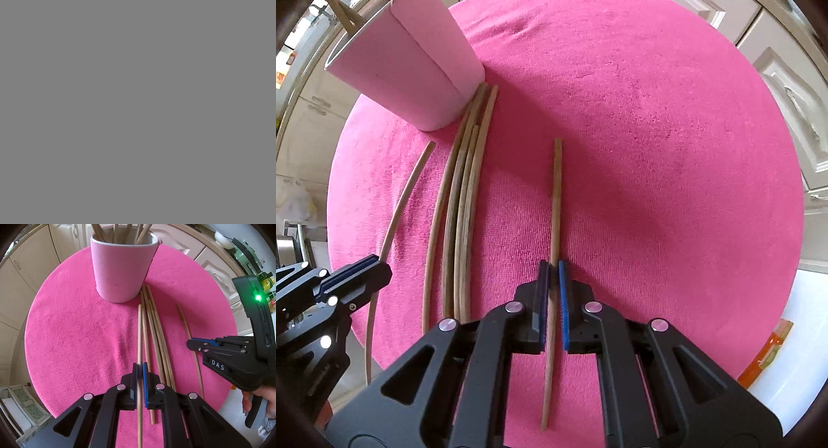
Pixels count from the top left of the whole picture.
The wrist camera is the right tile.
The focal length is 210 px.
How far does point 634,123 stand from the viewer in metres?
0.125

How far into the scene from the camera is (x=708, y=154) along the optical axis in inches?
4.58

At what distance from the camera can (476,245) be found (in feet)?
0.430

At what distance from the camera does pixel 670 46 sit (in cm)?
12.4

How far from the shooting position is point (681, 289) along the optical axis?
112 millimetres

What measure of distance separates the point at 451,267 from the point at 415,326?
0.250 feet

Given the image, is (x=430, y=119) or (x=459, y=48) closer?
(x=459, y=48)

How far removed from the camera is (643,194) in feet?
0.397

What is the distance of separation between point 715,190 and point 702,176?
0.014 metres

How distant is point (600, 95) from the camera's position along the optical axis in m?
0.129

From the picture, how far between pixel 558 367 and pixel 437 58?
0.211 metres

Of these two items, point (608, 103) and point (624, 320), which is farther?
point (608, 103)

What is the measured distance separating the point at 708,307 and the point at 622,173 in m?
0.112

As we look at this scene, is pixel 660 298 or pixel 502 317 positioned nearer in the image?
pixel 502 317

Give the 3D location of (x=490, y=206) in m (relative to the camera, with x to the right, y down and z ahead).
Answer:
(-0.040, -0.003, 0.132)

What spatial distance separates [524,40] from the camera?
0.457 feet

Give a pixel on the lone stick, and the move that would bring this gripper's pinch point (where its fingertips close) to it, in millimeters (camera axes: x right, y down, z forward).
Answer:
[556,202], offset (1, -42, -4)

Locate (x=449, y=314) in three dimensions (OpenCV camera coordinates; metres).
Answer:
(-0.075, 0.074, 0.128)
